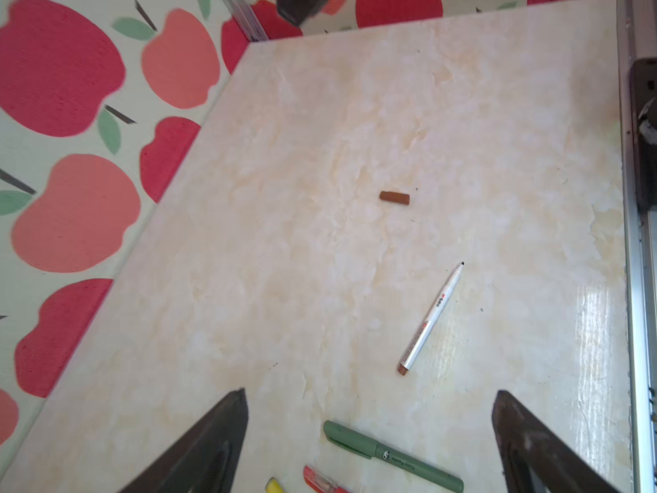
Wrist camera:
Prompt: What's the left-right and up-down distance between where the gripper is pointing and the green pen at x=345, y=437?
Response: Left 21 mm, down 198 mm

Prompt: The red pen at x=320, y=484: nearer than 200 mm to the end effector's fingertips?
Response: No

Prompt: How far is the white pen at x=431, y=318 from my fingertips?
Response: 224 mm

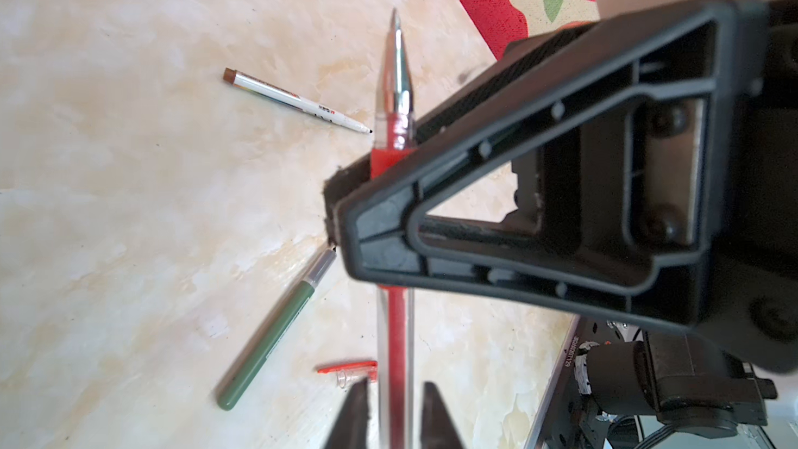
Prompt: The dk-green pen: nearer than 91 mm to the end effector's fingertips?
Response: No

